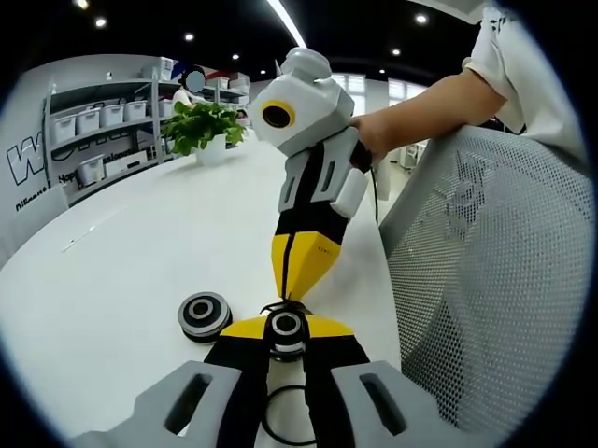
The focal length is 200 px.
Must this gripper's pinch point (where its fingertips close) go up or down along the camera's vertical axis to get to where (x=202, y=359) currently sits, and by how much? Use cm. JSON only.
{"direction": "down", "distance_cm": 3.6}

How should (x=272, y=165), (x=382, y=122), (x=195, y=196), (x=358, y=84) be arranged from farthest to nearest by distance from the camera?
1. (x=358, y=84)
2. (x=272, y=165)
3. (x=195, y=196)
4. (x=382, y=122)

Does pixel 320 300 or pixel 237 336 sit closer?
pixel 237 336

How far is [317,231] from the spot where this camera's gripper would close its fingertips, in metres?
0.057

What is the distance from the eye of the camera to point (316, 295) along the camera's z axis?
6.65 inches

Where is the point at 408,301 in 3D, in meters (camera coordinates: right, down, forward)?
(0.123, 0.079, 0.177)

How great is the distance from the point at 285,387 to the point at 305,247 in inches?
3.68

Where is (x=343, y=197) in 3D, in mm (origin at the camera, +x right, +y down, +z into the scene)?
(30, -19, 119)

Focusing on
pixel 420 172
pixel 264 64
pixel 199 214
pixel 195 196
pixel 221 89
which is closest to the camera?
pixel 420 172

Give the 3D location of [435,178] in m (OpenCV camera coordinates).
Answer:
(0.182, -0.063, 0.202)

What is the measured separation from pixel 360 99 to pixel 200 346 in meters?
6.112

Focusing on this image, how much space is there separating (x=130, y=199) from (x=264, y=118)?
1.808ft

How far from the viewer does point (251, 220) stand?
29.7 centimetres

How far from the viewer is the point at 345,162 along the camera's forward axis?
4.88 inches

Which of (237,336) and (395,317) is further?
(395,317)

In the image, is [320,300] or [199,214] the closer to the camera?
[320,300]

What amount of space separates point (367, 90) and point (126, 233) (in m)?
6.170

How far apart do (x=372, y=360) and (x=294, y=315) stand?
0.219 feet

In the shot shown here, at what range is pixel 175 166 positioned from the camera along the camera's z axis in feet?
2.751

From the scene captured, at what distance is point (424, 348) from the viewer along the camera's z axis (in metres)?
0.123

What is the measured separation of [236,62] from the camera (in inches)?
133.24

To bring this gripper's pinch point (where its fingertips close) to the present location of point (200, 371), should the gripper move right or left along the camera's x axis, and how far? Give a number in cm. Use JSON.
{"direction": "left", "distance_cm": 3.8}

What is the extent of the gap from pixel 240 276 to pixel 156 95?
267.7cm

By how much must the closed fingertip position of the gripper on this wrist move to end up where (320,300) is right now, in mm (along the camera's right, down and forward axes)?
(19, 5, 49)

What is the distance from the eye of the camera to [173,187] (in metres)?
0.495

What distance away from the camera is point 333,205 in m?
0.121

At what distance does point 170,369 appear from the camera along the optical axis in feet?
0.306
